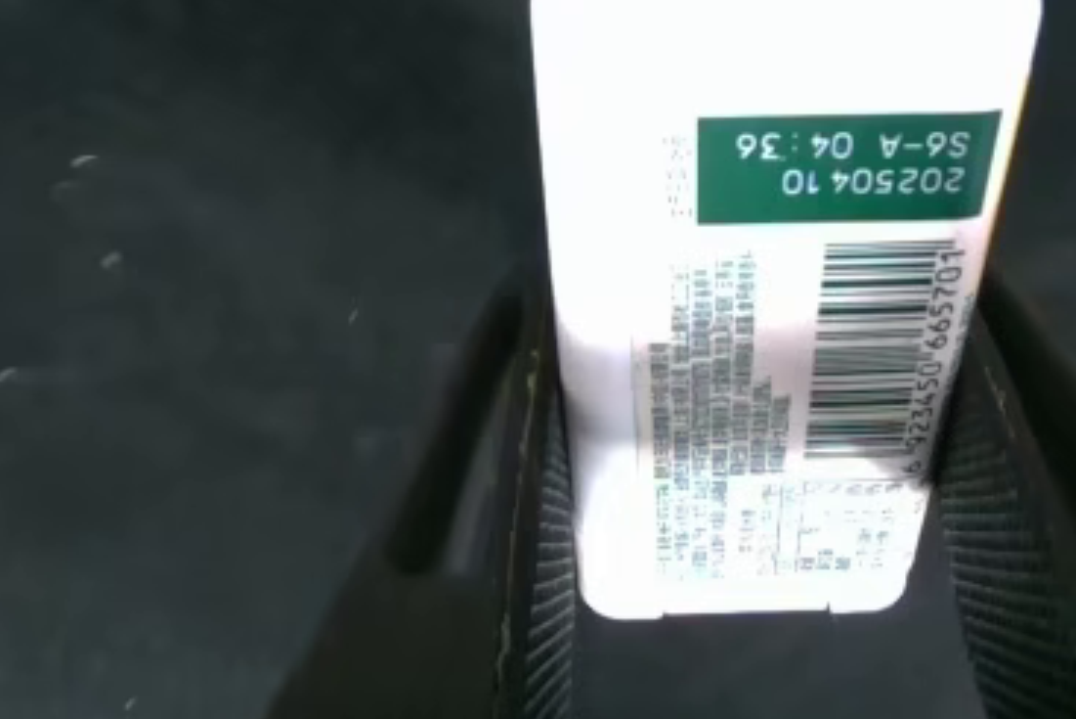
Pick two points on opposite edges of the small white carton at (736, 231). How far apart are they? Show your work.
Physical size ≈ 4.1 cm
Edges: (549, 231), (989, 231)
Apparent size = 989 − 549 = 440 px
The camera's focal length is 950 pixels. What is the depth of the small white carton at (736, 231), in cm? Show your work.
Depth = focal length × physical size / apparent size = 950 × 4.1 / 440 = 8.9 cm
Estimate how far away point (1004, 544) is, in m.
0.089
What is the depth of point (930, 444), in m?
0.104
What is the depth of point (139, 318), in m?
0.133
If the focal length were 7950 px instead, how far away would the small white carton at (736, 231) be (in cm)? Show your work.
Depth = focal length × physical size / apparent size = 7950 × 4.1 / 440 = 74.1 cm
